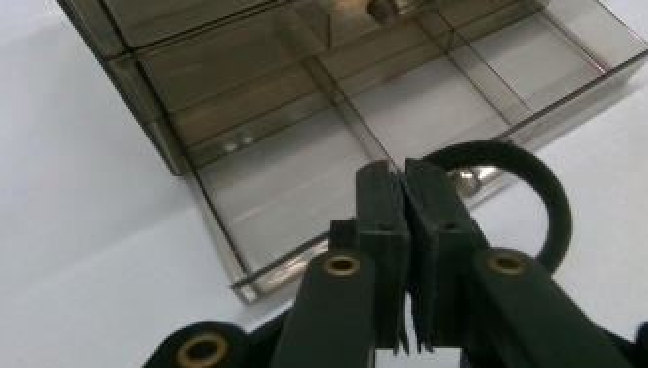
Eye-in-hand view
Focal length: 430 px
Depth order question: does the point at (437, 305) come after the point at (613, 238) going away from the camera? Write 1 for yes and 0 for no.
0
How far away from the viewer does the point at (22, 153) sit? Use mm. Roughly is fine.
207 mm
The point at (14, 4) vs the point at (236, 212): how much deeper into the scene is the first? Use mm. Roughly is fine.
65 mm
Camera-to-point at (465, 268) range? Use mm. Roughly is fine.
73 mm
Find the depth of the point at (8, 285). Use mm. Roughly is fine.
178 mm
What's the distance between the point at (613, 238) and the point at (465, 268)? Use mm. Roughly is fine.
151 mm
